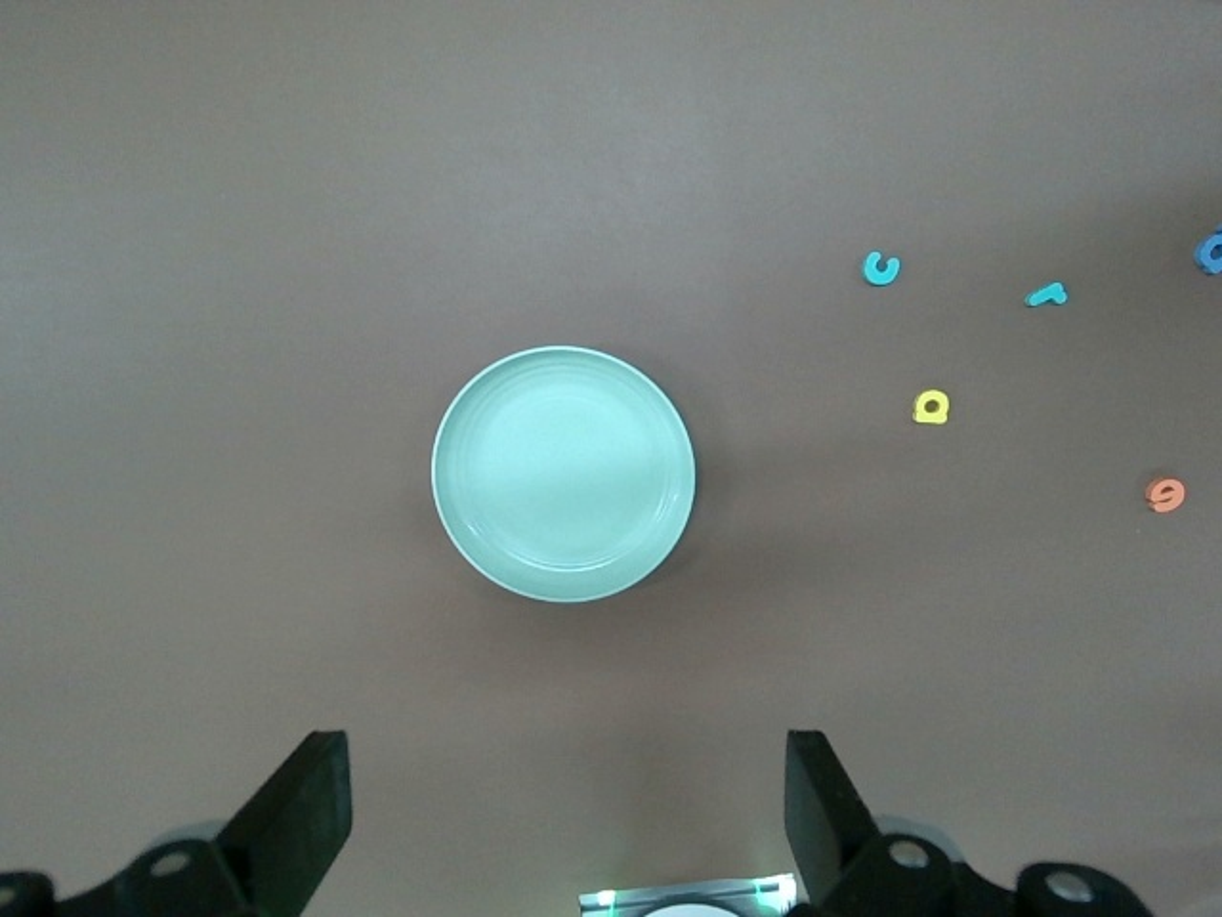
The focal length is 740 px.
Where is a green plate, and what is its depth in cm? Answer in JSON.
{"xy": [566, 474], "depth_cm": 57.6}
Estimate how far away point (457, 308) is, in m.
0.556
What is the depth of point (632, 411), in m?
0.562
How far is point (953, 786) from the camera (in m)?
0.633
